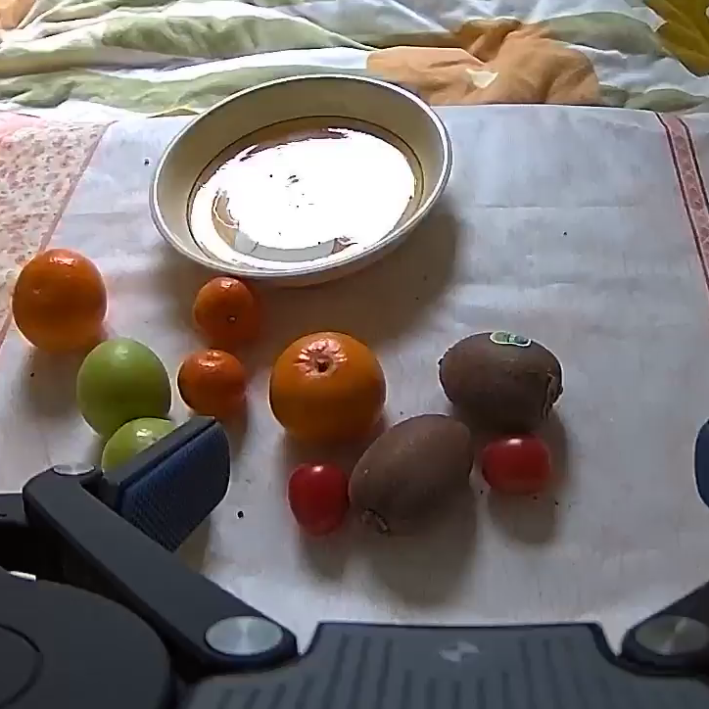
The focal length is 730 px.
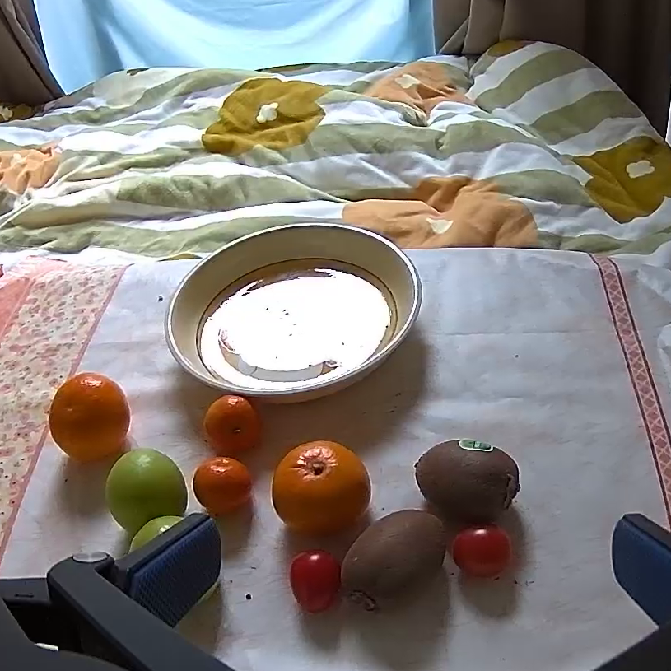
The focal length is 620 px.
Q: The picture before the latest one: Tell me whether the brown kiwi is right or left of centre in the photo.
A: right
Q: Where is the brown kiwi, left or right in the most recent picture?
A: right
